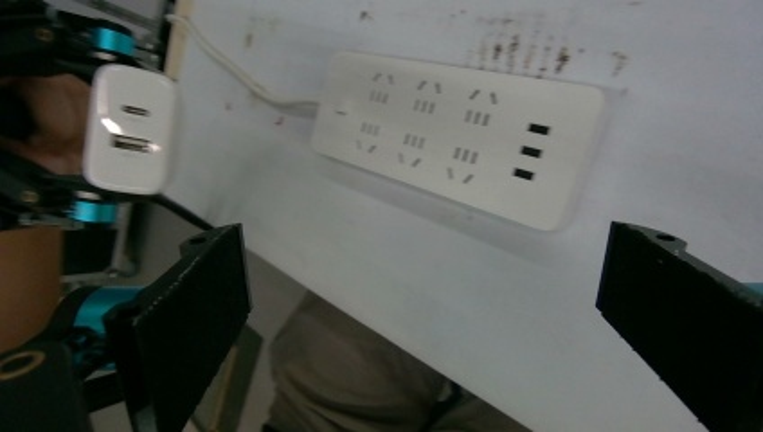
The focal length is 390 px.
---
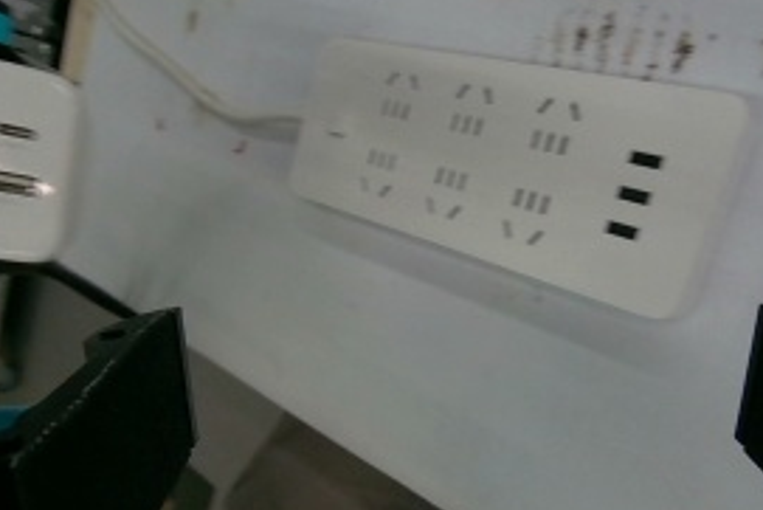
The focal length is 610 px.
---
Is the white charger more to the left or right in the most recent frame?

left

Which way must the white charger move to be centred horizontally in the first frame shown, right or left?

right

